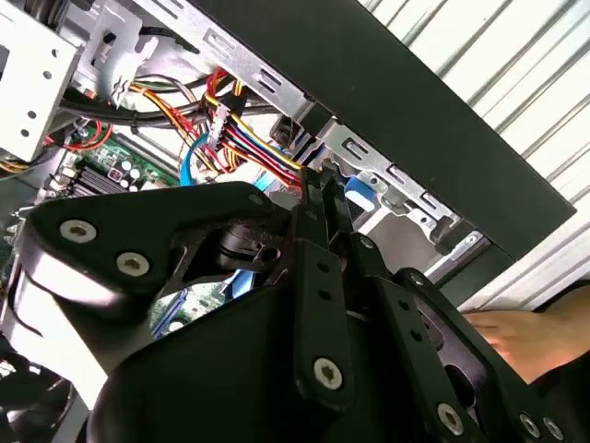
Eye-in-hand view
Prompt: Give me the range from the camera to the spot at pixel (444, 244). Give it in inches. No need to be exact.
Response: Around 7 in.

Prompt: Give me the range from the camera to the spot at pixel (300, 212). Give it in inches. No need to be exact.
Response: Around 5 in.

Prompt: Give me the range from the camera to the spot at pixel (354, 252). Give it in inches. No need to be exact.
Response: Around 5 in.

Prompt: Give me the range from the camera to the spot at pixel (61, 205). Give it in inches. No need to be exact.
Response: Around 3 in.

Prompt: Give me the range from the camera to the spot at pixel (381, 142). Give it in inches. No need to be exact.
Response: Around 6 in.

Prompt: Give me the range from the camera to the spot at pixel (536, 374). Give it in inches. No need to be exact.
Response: Around 17 in.

